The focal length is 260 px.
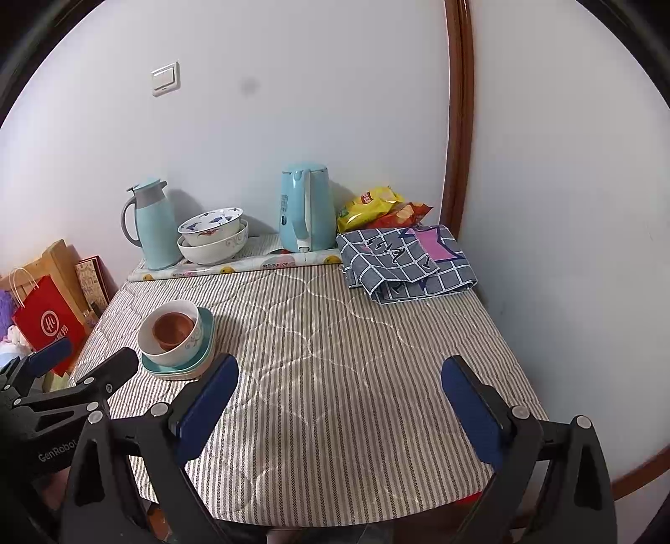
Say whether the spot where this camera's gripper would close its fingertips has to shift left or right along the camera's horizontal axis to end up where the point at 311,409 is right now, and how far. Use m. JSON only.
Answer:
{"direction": "left", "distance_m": 0.040}

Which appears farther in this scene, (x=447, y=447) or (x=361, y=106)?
(x=361, y=106)

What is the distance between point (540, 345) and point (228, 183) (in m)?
0.87

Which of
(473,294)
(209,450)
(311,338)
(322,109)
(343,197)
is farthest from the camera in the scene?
(343,197)

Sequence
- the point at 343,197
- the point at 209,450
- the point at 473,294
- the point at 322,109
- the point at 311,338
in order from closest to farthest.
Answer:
the point at 209,450, the point at 311,338, the point at 473,294, the point at 322,109, the point at 343,197

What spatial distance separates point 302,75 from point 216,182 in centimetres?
37.8

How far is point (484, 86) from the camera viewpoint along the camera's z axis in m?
0.43

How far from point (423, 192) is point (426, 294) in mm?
387

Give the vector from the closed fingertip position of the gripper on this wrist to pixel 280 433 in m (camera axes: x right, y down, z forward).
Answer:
(-0.078, 0.156, 0.158)

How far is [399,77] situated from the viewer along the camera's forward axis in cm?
51.2

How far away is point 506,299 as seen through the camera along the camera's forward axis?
535 millimetres

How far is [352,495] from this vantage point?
22.4 cm

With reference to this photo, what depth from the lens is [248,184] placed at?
2.124ft

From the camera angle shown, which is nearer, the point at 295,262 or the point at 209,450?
the point at 209,450

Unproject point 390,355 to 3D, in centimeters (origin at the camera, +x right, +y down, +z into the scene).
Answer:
(8.0, 11.2, 39.2)

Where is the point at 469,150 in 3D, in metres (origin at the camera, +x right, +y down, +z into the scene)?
(0.365, -0.382, 0.592)

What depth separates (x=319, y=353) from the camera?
1.295 feet

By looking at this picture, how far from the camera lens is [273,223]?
2.377 feet

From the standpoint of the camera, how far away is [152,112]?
457mm

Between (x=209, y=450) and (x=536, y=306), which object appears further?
(x=536, y=306)

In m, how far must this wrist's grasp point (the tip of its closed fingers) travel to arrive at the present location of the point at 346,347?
0.28

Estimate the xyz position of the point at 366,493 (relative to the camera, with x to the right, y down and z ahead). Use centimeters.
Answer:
(3.0, 24.1, 22.5)

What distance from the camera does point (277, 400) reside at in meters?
0.33

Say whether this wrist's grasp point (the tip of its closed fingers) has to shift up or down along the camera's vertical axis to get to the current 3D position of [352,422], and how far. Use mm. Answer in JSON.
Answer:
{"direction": "down", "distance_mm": 143}

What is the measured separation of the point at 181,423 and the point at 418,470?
295 millimetres

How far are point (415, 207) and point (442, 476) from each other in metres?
0.56

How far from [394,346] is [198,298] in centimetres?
41.6
